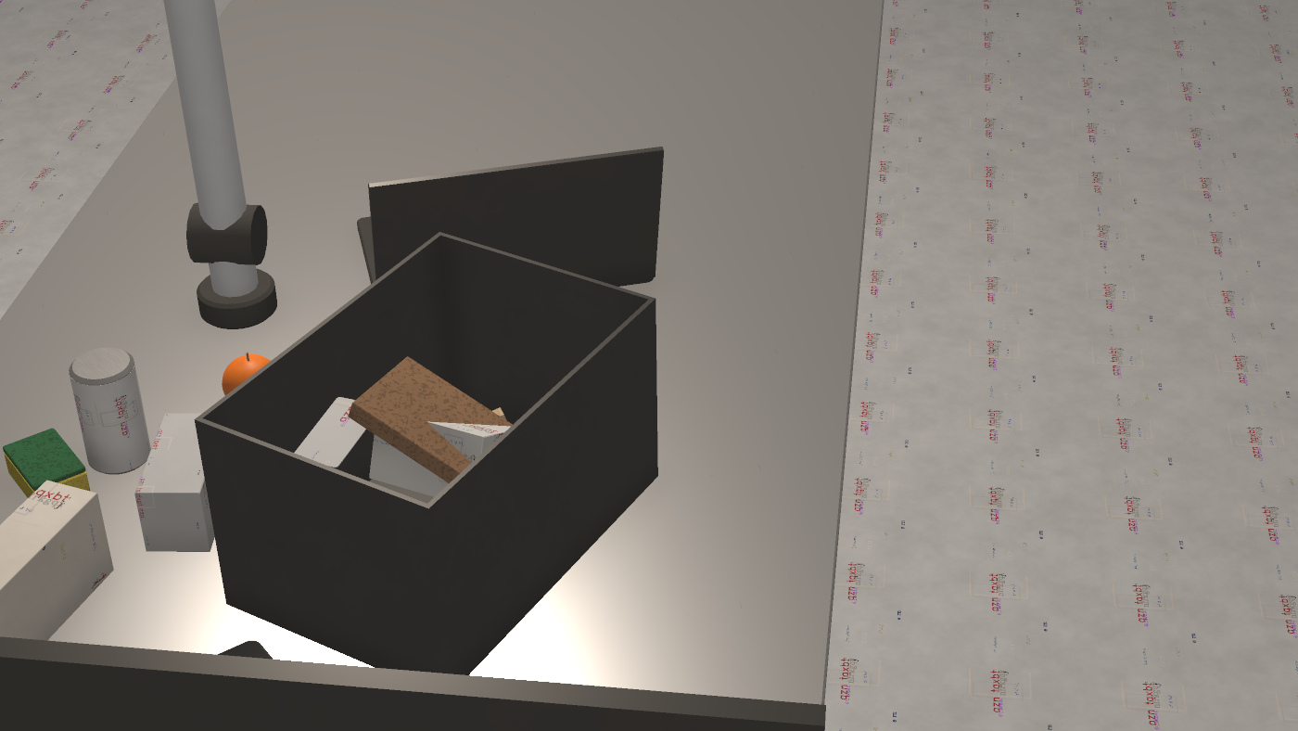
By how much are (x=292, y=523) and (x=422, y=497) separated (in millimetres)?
266

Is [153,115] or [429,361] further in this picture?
[153,115]

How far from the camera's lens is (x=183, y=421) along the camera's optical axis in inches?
81.17

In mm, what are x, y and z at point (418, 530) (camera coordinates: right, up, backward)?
(-198, -141, -1728)

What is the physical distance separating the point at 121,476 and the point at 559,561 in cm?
49.7

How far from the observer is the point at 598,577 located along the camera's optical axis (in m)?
1.966

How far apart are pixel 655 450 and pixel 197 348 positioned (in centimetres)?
58.4

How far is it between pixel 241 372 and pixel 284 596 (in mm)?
367

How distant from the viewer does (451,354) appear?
2.163m

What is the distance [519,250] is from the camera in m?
2.318

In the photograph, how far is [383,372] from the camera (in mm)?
2058

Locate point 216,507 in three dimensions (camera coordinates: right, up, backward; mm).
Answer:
(-402, -132, -1868)

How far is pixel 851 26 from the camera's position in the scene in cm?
299.4

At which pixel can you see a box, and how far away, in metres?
(411,413), 1.896 metres

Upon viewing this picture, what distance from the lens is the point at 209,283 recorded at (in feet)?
7.732

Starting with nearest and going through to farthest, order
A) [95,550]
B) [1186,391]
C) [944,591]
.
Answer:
[95,550]
[944,591]
[1186,391]

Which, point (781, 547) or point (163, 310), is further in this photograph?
point (163, 310)

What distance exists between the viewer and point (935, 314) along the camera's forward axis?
3633 mm
